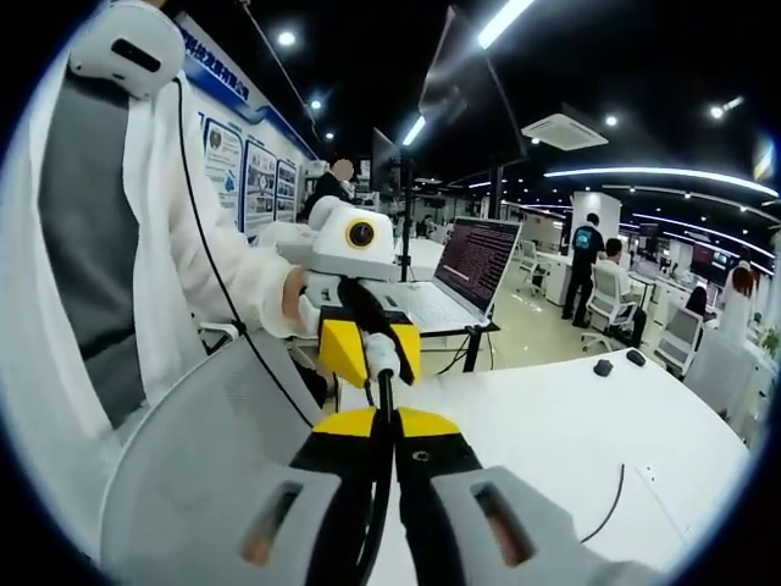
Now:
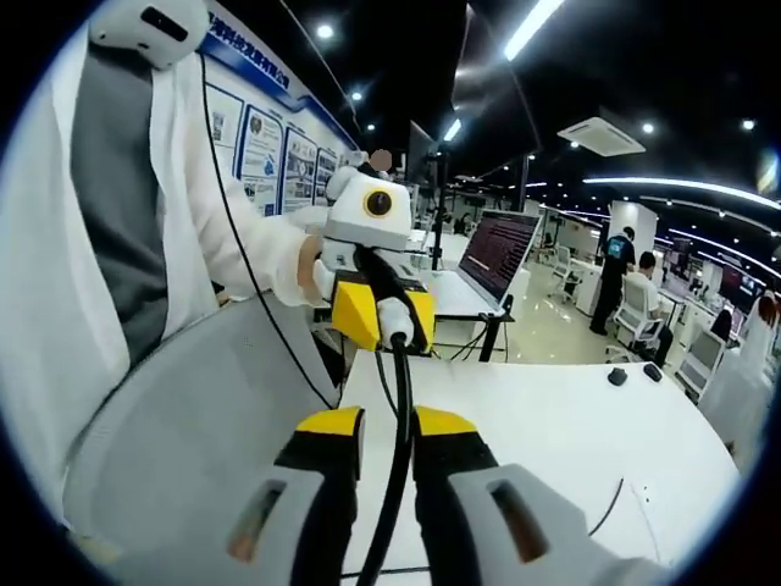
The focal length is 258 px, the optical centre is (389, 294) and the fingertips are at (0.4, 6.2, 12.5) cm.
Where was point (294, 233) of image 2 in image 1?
[280, 266]
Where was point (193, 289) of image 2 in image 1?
[171, 329]
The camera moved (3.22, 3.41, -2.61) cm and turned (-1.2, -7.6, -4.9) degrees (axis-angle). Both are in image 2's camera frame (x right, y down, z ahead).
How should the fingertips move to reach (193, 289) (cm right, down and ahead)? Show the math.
Same point in image 1: (171, 329)
Lens distortion: too large to triangulate
Depth by eye ≈ 23.5 cm
Right of the camera ≈ -22.7 cm
Down from the camera ≈ -0.5 cm
From the fingertips = (right, down, depth) − fingertips = (-22.7, -0.5, 23.5) − (0.4, 6.2, 12.5) = (-23.1, -6.7, 11.0) cm
Between the fingers? no
